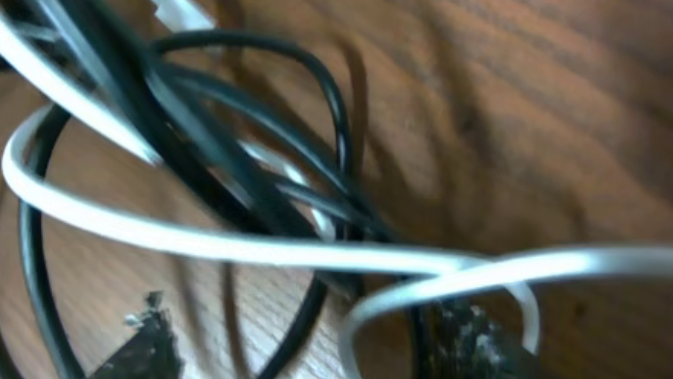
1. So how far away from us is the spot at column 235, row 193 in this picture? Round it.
Looks like 4 inches.
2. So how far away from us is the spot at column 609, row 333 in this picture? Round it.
Looks like 5 inches.
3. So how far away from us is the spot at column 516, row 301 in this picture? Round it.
Looks like 5 inches.
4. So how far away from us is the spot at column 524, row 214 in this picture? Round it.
Looks like 6 inches.
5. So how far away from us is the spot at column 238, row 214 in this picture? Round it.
Looks like 4 inches.
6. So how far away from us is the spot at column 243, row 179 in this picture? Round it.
Looks like 4 inches.
